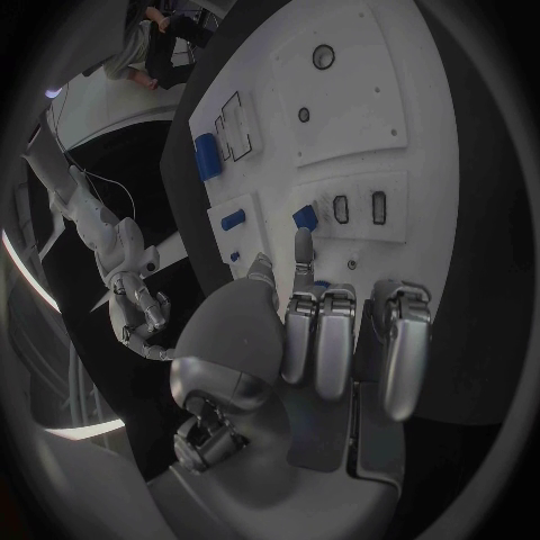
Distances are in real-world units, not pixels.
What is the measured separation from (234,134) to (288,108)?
80mm

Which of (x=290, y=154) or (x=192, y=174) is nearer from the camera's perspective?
(x=290, y=154)

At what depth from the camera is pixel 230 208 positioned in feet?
0.780

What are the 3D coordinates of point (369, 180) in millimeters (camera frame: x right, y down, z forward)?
(82, -62, 103)

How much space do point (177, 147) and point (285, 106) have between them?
35.6cm

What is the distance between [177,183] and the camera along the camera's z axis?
0.389 metres

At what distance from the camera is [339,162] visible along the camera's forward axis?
0.120 meters

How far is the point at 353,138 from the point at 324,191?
0.049 metres

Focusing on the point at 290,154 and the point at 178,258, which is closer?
the point at 290,154

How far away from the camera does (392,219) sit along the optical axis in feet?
0.340

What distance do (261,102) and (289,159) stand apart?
68 mm

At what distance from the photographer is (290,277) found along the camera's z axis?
23.1 centimetres

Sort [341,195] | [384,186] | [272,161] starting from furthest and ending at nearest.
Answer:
[272,161] > [341,195] > [384,186]

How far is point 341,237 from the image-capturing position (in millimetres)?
145

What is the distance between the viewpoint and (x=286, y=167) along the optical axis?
15.8cm

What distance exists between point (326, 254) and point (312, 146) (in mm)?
98

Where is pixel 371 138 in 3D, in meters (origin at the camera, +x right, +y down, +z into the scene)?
(0.079, -0.084, 0.087)

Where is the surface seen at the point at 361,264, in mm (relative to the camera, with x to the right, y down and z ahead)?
(98, -6, 149)

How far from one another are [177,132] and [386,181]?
0.448 m

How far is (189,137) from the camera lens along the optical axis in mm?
261

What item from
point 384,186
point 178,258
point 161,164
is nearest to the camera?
point 384,186

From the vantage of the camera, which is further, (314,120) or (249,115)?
(249,115)

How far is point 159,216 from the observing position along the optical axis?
1.191 metres
